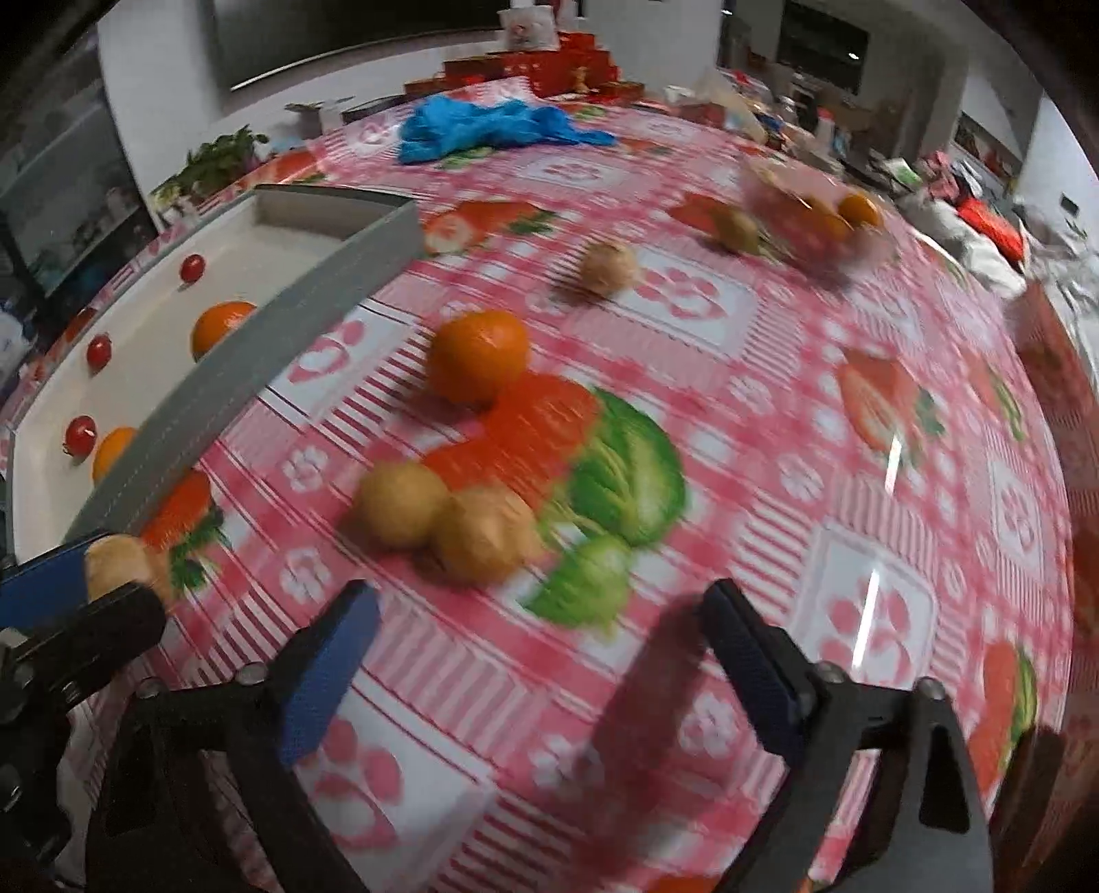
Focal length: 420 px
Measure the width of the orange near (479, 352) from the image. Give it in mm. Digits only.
33

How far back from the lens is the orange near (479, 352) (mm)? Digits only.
127

